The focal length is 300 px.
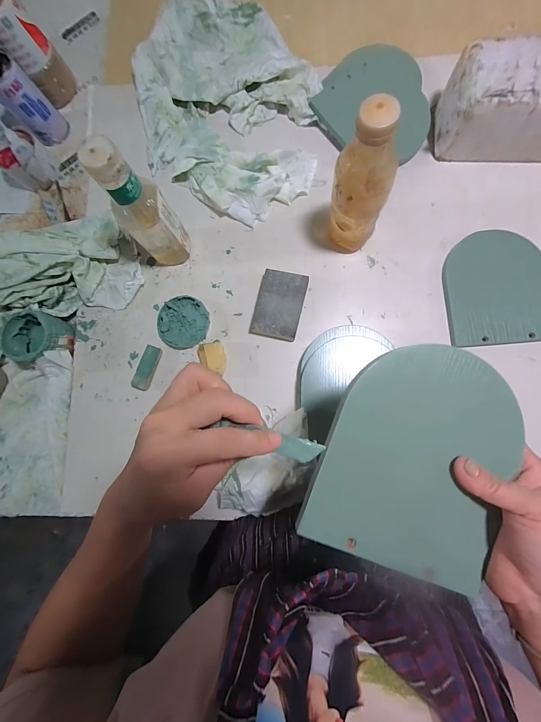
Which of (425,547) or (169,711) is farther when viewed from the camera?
(425,547)

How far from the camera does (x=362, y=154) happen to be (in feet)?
1.04

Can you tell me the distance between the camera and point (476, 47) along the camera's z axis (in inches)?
15.67

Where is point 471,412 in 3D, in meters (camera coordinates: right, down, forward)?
(0.154, 0.040, 0.228)

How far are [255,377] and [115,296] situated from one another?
0.27 meters

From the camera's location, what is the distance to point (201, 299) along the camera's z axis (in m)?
0.48

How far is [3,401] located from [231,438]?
0.51 meters

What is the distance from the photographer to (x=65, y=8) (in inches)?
23.85

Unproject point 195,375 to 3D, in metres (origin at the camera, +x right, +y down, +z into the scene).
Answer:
(-0.053, 0.010, 0.212)

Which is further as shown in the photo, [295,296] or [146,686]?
[295,296]

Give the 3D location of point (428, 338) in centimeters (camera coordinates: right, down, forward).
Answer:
(23.7, -3.3, 44.6)

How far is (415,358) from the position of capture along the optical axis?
0.758 feet

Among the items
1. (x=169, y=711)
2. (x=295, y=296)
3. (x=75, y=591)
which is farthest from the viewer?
(x=295, y=296)

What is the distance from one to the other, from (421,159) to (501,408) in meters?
0.45

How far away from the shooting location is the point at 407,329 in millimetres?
455

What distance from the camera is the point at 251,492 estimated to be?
0.38 metres

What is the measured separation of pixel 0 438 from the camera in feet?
1.60

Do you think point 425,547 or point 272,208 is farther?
point 272,208

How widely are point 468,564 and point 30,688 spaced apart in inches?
13.67

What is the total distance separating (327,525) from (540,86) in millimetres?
584

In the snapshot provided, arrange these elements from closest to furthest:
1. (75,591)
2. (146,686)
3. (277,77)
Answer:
(146,686)
(75,591)
(277,77)

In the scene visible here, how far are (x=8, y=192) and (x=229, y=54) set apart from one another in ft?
1.57

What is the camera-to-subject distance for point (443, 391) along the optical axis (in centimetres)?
23.2
